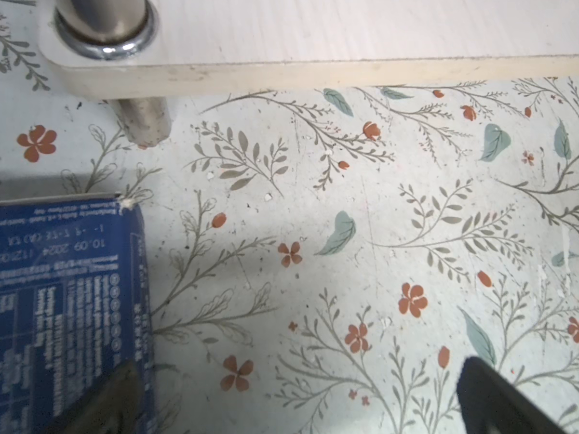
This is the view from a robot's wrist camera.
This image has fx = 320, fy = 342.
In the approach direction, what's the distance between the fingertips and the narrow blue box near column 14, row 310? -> 1.3 cm
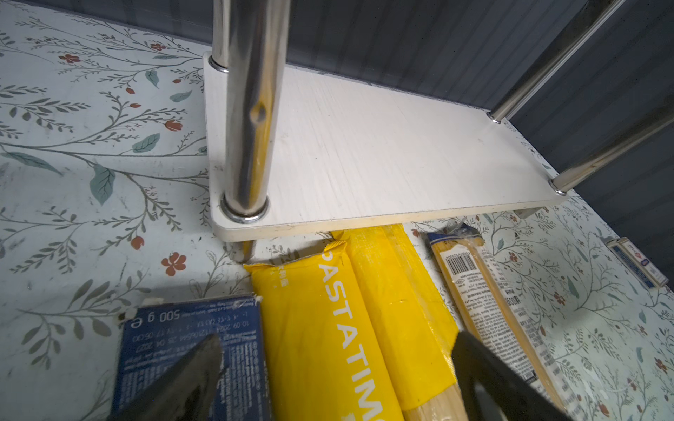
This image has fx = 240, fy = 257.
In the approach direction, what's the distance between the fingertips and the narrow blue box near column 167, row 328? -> 2.7 cm
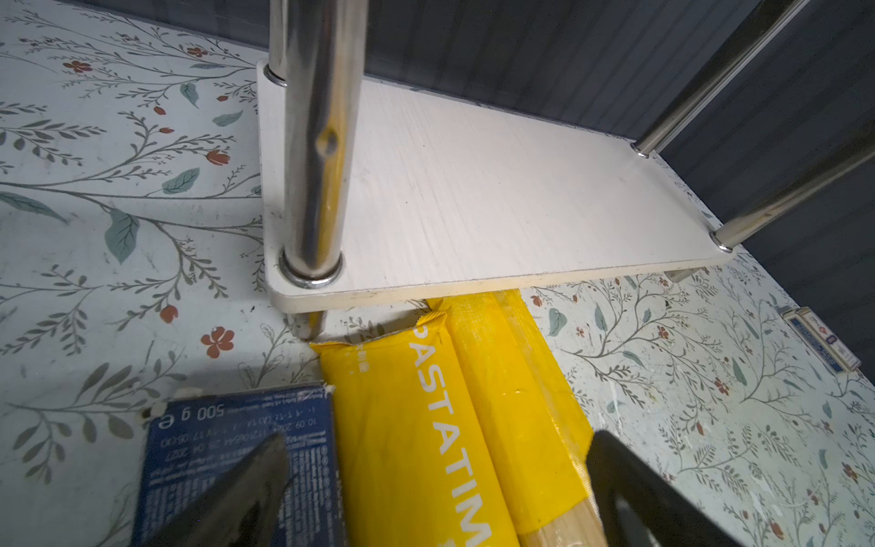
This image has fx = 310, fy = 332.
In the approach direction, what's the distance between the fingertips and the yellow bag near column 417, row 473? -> 3.2 cm
